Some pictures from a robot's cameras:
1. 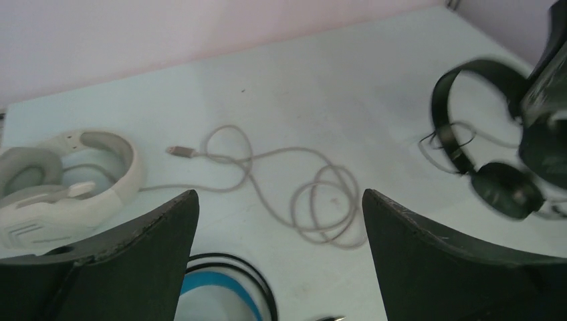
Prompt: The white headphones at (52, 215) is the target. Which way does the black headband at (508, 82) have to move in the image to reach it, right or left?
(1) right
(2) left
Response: 2

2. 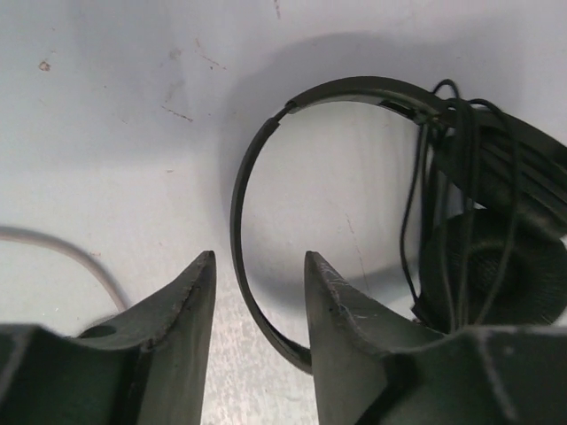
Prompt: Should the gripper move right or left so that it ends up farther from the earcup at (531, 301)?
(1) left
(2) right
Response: 1

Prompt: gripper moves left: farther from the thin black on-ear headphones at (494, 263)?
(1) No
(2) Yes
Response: 2

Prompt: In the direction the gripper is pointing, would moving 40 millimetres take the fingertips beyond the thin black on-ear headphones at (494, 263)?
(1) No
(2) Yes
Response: 2

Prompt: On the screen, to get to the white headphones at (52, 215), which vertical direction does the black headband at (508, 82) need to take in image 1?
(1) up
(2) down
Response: 2

